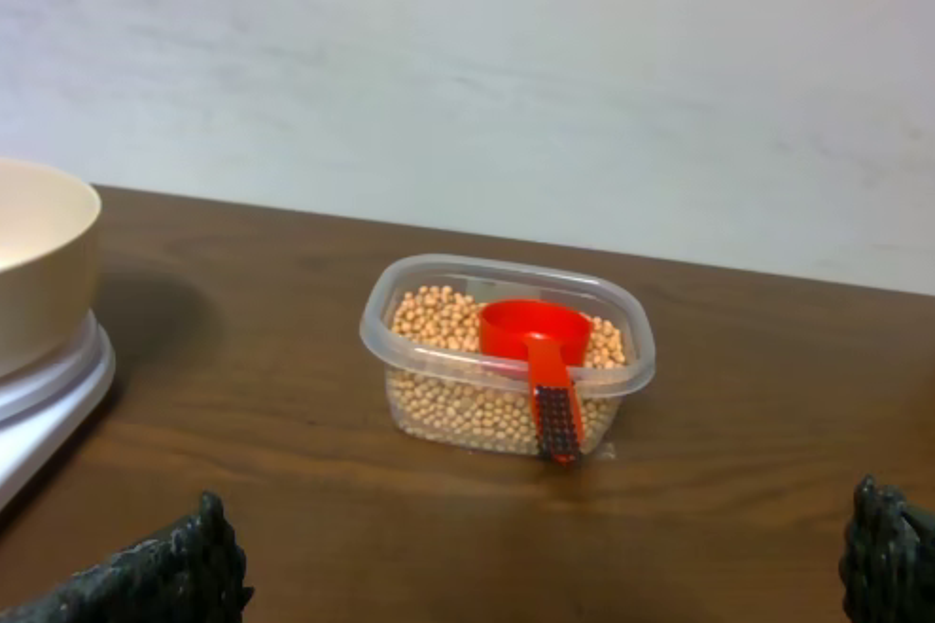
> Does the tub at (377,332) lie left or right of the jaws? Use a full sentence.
Aligning the TCP with the tub at (377,332) requires a shift to the left.
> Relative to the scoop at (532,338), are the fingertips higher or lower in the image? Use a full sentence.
In the image, the fingertips appear lower than the scoop at (532,338).
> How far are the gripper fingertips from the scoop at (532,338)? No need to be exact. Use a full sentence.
The Euclidean distance from the gripper fingertips to the scoop at (532,338) is 23 cm.
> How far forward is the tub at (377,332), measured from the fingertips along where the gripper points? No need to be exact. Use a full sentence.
The forward offset of the tub at (377,332) from the gripper's fingertips along the tool axis is 21 cm.
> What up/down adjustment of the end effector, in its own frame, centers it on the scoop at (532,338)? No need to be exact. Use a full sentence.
The up/down offset of the scoop at (532,338) from the tool axis, in the gripper frame, is 6 cm down.
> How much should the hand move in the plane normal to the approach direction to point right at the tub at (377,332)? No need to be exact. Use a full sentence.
To line the gripper up with the tub at (377,332) in its own frame, it should move 8 cm left and 5 cm down.
